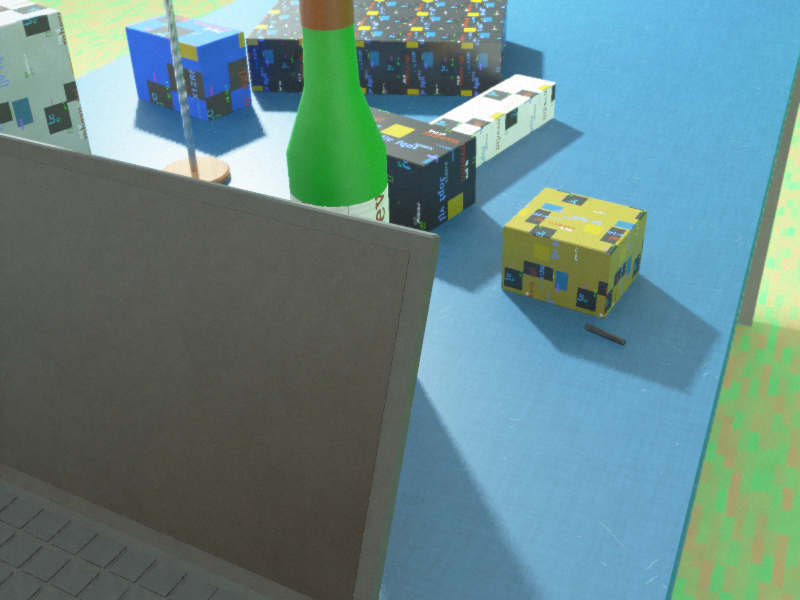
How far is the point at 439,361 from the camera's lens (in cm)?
61.1

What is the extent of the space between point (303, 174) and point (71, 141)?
0.198m

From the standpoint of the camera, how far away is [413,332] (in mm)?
388

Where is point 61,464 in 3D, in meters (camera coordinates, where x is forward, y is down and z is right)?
(0.489, 0.086, -0.176)

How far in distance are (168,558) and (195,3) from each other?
343.5cm

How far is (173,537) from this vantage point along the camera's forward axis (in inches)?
18.12

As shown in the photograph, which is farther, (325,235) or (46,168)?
(46,168)

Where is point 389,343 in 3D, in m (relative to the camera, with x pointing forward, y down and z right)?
(0.393, 0.018, -0.004)

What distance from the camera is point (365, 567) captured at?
0.413m

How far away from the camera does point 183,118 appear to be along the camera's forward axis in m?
0.821

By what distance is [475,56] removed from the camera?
0.986m

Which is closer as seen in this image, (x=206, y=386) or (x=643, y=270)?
(x=206, y=386)

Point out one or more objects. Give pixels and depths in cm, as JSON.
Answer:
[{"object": "box", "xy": [202, 66], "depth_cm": 93.8}]

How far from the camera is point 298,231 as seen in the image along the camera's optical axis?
1.333 feet

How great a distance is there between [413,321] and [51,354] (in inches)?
8.19

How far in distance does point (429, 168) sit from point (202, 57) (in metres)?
0.332

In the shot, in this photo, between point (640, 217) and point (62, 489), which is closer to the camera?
point (62, 489)

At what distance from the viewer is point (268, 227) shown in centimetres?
41.3
